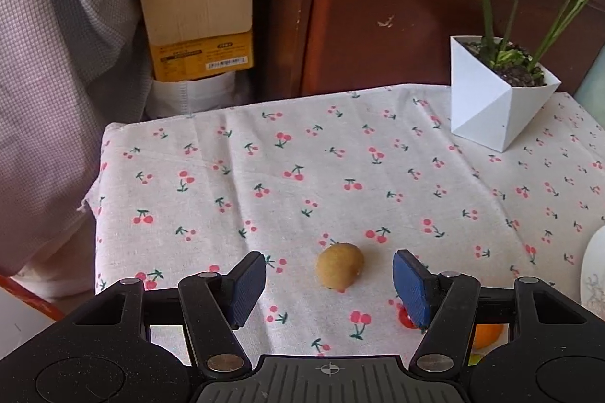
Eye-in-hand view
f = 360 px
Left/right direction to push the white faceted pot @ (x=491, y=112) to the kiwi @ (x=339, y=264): left.
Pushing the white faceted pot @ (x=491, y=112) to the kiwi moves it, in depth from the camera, closer
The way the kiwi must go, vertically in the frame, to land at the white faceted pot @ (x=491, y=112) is up.
